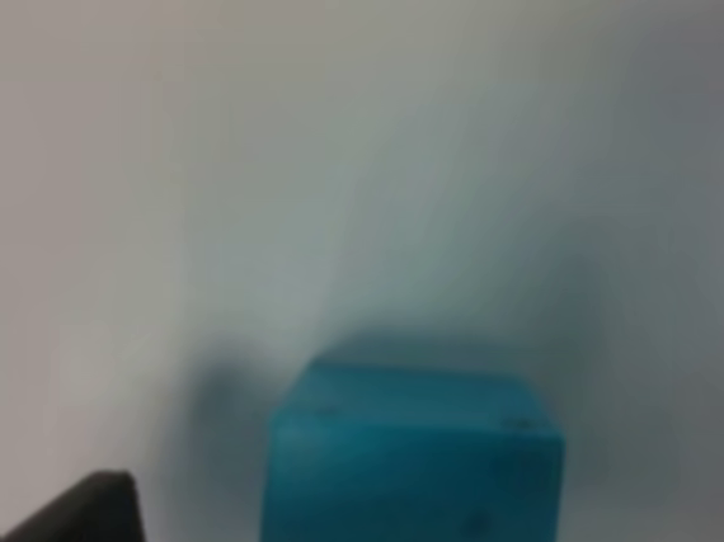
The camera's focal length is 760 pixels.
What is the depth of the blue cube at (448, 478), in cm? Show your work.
Real size ≈ 4.2 cm
Edge pixels: (266, 470), (562, 483)
Apparent size = √((562 − 266)² + (483 − 470)²) = 296 px
Distance = focal length × real size ÷ apparent size = 760 × 4.2 ÷ 296 = 10.8 cm
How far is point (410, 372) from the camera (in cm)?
13.8
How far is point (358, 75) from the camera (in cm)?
12.9
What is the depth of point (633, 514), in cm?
13.8
